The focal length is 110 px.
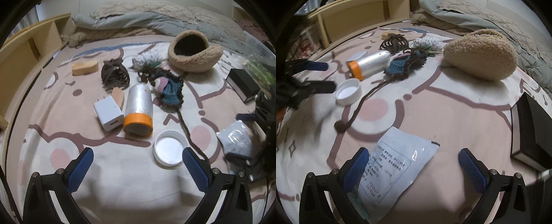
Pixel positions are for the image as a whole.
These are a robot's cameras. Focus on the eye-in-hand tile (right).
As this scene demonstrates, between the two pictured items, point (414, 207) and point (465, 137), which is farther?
point (465, 137)

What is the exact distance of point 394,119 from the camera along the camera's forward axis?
125mm

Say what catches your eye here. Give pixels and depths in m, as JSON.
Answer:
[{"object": "pale blue printed sachet", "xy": [396, 162], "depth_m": 0.095}]

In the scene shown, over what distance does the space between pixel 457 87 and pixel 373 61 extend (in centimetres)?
16.1

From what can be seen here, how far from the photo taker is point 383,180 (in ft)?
0.28

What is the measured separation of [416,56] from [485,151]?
0.589ft

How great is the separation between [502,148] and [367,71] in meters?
0.25

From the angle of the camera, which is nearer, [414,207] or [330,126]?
[414,207]

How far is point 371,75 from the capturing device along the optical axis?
0.19 metres

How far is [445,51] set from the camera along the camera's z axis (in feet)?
0.53

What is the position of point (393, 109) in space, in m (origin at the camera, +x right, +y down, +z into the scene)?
(-0.028, -0.012, 0.134)

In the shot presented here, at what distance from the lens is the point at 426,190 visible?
3.17 inches

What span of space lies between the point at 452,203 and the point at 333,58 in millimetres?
435

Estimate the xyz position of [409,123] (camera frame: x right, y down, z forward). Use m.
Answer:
(-0.006, 0.006, 0.121)

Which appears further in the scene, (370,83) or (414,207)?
(370,83)

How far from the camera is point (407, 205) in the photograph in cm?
7.2

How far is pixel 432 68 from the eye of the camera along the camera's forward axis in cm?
19.0

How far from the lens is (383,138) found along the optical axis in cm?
11.1
